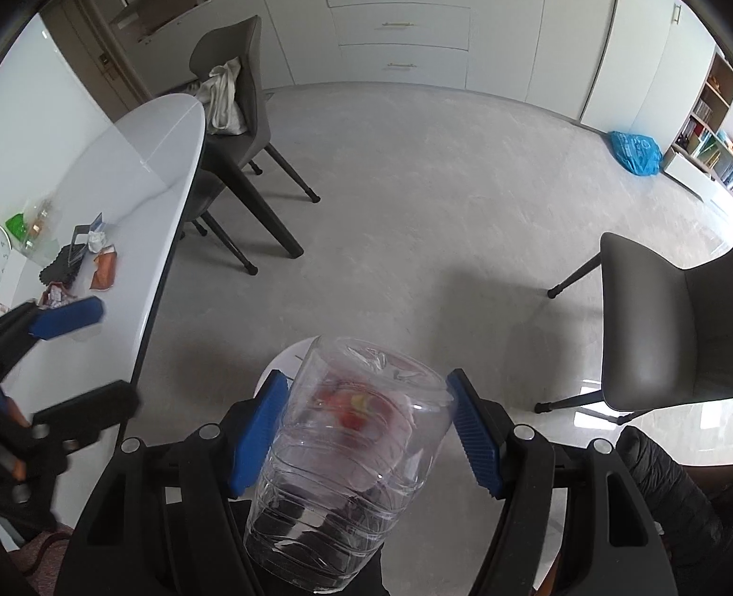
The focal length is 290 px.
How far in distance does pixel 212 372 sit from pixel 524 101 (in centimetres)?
222.1

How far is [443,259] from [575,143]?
1256 millimetres

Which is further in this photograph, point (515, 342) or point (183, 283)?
point (183, 283)

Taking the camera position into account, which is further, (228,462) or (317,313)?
(317,313)

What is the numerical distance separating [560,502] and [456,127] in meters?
1.786

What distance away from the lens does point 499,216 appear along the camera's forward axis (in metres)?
1.095

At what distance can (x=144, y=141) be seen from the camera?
422 mm

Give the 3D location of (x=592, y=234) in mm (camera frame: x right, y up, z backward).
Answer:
(1029, 296, -1012)

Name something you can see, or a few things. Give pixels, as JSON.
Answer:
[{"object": "clear plastic bottle", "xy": [353, 463]}]

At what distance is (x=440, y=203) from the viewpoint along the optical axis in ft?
3.770

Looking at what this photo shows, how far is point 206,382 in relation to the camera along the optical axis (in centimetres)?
98.0

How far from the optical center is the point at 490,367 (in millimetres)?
888

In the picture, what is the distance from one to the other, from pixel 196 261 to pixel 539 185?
1.660 metres

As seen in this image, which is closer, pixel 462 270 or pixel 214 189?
pixel 214 189

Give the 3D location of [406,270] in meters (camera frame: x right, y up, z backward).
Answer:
(0.147, 0.101, -1.056)

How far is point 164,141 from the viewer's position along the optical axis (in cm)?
39.3

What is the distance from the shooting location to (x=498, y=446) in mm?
71

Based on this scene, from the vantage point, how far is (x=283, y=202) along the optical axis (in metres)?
1.258
